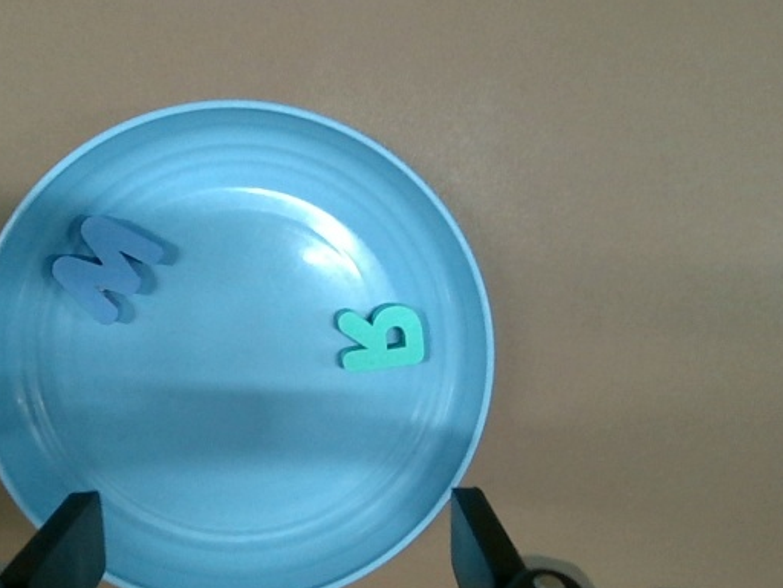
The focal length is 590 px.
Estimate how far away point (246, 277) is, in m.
0.241
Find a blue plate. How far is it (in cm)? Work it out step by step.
Location: (263, 382)
Opposite edges: (28, 197), (438, 509)
Size in the image = √((438 − 28)² + (509 − 197)²) = 515 px
Physical size ≈ 19.4 cm
Distance = focal length × physical size ÷ size in the image = 590 × 19.4 ÷ 515 = 22.2 cm
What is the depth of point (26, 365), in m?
0.230
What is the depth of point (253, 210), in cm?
23.8
